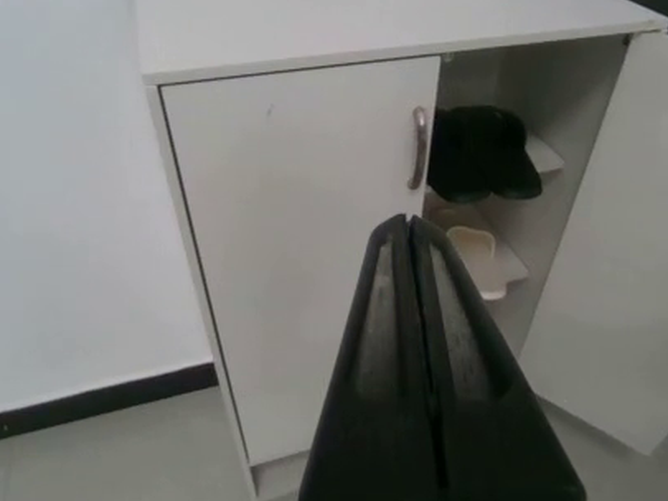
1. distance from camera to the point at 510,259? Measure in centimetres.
Depth: 99.4 cm.
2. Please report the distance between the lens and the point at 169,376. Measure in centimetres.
Roughly 119.1 cm from the viewpoint.
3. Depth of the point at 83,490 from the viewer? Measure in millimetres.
It's roughly 1094 mm from the lens.
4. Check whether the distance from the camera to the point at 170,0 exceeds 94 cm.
Nope
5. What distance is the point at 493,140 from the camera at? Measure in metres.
Its depth is about 0.813 m.
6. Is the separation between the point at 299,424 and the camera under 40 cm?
Nope
